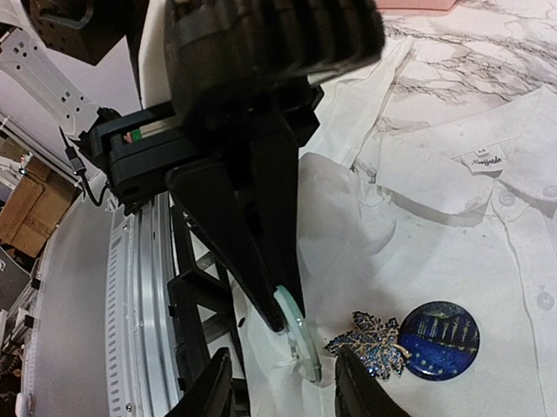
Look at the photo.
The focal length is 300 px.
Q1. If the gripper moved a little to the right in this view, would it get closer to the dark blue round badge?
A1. yes

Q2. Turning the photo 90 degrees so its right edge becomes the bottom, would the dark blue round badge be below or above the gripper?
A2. below

